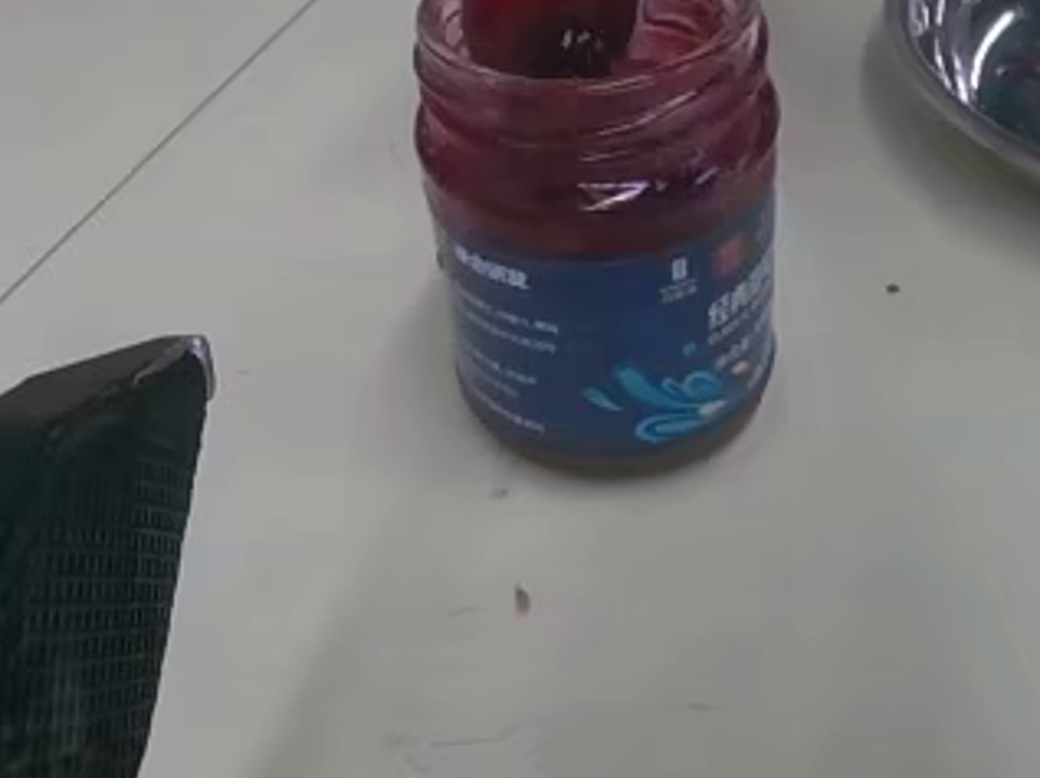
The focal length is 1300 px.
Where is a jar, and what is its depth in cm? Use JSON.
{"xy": [605, 205], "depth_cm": 18.4}
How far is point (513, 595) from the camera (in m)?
0.21
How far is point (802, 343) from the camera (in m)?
0.25
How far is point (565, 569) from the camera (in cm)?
21.2
